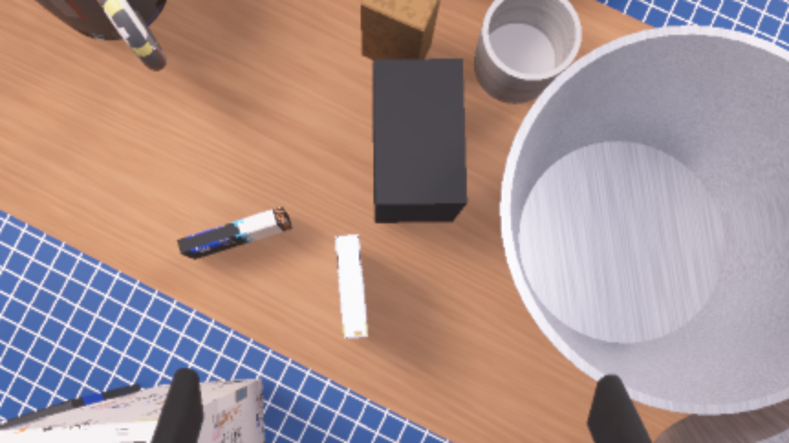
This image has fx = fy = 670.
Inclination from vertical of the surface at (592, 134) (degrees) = 15
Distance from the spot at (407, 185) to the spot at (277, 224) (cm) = 7
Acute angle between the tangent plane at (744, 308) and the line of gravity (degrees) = 15
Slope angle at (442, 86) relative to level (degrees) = 0
